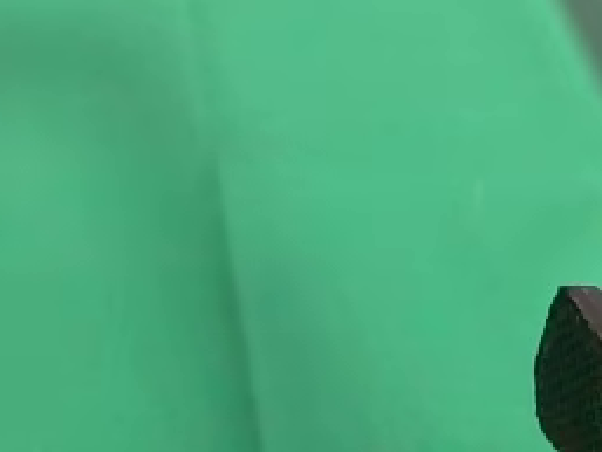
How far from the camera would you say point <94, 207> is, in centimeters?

70.5 centimeters

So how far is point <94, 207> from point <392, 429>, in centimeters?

25.5 centimeters

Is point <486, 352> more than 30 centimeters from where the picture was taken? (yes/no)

Yes

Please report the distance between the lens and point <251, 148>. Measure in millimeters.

757 millimeters

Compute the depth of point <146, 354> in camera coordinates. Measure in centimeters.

62.9 centimeters

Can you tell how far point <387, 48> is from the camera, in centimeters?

84.5 centimeters

